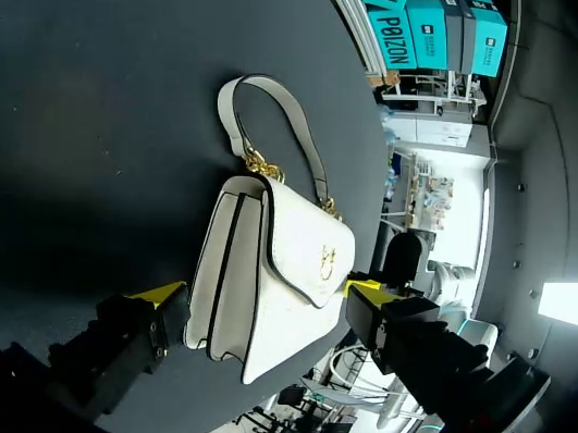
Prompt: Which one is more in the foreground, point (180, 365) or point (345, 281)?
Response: point (180, 365)

